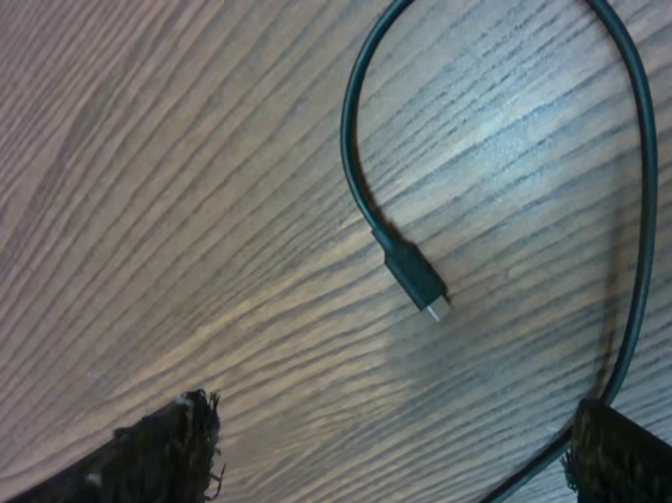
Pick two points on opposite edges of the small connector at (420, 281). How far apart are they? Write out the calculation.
Real span ≈ 3.4 cm
Edges: (390, 242), (446, 315)
Span in the image = √((446 − 390)² + (315 − 242)²) = 92 px
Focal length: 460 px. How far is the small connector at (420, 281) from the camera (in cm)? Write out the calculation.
Depth = focal length × real span / span in the image = 460 × 3.4 / 92 = 17.0 cm
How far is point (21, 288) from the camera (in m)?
0.26
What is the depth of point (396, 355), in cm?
18.3
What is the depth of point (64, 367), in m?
0.26
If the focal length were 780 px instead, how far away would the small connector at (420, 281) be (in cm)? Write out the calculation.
Depth = focal length × real span / span in the image = 780 × 3.4 / 92 = 28.8 cm
